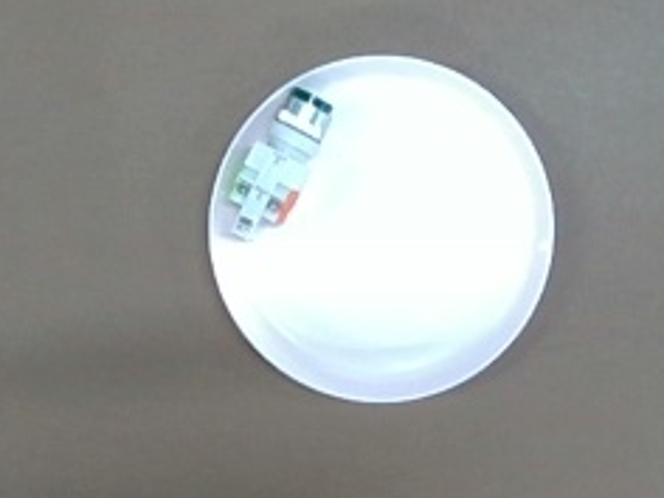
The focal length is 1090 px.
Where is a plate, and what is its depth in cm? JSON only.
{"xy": [403, 274], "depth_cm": 59.8}
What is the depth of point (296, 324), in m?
0.603
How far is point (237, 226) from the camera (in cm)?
56.9
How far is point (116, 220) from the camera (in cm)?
60.6
